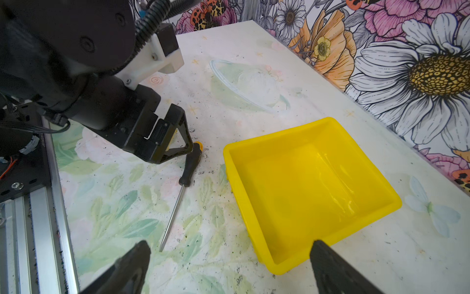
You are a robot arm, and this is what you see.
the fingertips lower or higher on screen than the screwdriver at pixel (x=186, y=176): lower
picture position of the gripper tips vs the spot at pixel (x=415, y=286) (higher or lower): higher
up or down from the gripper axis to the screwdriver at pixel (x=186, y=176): down
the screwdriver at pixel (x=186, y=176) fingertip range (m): 0.22
